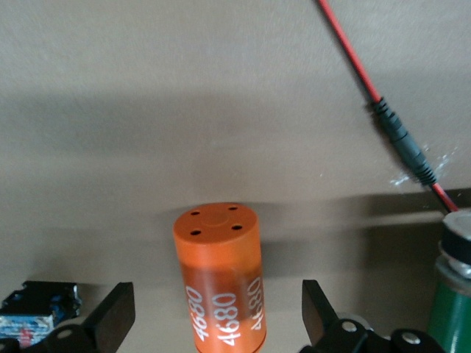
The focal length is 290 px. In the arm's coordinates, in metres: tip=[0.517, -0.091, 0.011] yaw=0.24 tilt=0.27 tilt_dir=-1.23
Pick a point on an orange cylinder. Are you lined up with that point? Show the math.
Orange cylinder: at (219, 276)
Where the gripper would land: (219, 287)
Offset right in the image ≈ 0.002 m
Offset up in the image ≈ 0.025 m
Image right, in the arm's axes = (cos(yaw), sin(yaw)) = (cos(0.24), sin(0.24)) = (0.971, 0.238)
Image up, in the arm's axes = (-sin(yaw), cos(yaw)) = (-0.238, 0.971)
Move = offset right * image right + offset up * image up = 0.002 * (0.971, 0.238) + 0.025 * (-0.238, 0.971) = (-0.004, 0.025) m
Target = tip + move = (0.517, -0.091) + (-0.004, 0.025) = (0.513, -0.066) m
Length of the move = sqrt((-0.004)^2 + 0.025^2) = 0.025 m
Lined up (within 0.02 m)? 0.025 >= 0.02, so no
